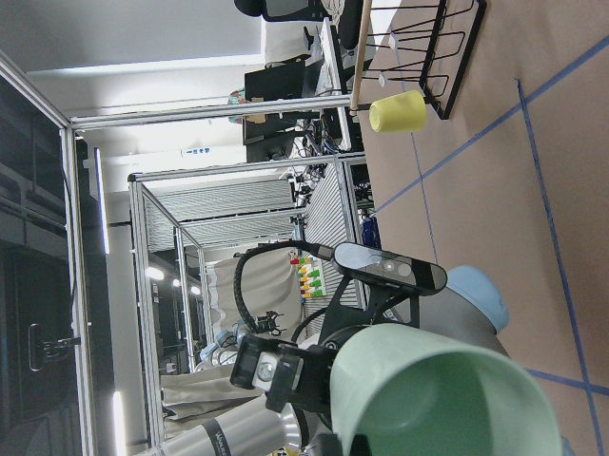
Operator: From this vantage point, how far off is pixel (539, 261)? Use mm. Leave out the unit.
Robot: 651
Operator: Estimate depth: pixel (306, 161). Use mm. Leave out the unit.
Robot: 2089
Operator: From where this photo was taken, how far away is pixel (147, 304)? Use mm. Leave out the unit.
Robot: 1848
